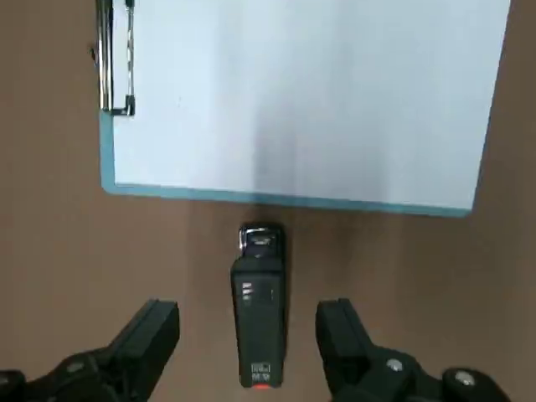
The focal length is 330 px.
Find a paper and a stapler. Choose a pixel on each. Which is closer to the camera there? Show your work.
Paper: at (306, 95), depth ≈ 25.2 cm
Stapler: at (260, 315), depth ≈ 20.9 cm
Comparison: 20.9 < 25.2
Closer: stapler
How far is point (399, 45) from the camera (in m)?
0.245
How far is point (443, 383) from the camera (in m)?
0.086
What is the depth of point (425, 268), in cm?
28.0
